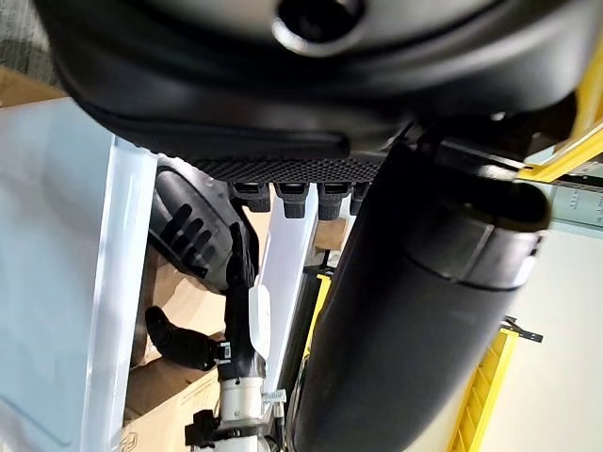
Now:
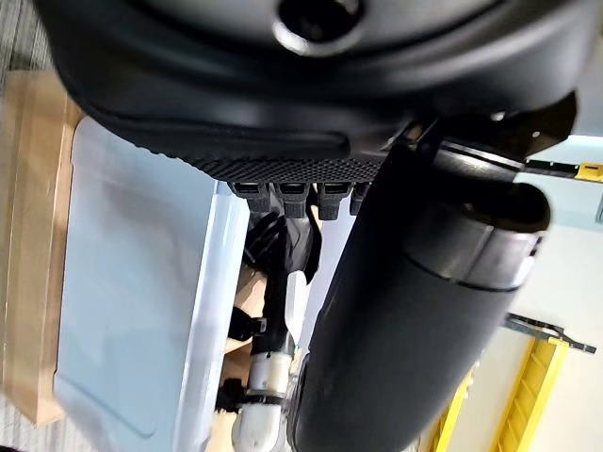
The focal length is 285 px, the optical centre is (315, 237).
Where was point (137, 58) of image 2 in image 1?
on the gripper
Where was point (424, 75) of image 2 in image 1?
on the gripper
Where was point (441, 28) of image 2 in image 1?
on the gripper
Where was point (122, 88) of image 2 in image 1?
on the gripper
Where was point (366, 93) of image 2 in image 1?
on the gripper
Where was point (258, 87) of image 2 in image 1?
on the gripper
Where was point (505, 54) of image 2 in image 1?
on the gripper
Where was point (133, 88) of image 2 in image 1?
on the gripper
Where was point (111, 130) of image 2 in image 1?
on the gripper
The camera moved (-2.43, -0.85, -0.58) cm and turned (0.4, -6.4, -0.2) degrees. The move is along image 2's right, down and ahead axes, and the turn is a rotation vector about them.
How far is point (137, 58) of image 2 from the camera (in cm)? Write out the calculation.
In image 1: it moves with the camera, so can't triangulate
Depth by eye ≈ 4.2 cm
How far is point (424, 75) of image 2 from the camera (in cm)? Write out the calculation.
In image 1: it moves with the camera, so can't triangulate
Depth by eye ≈ 4.0 cm
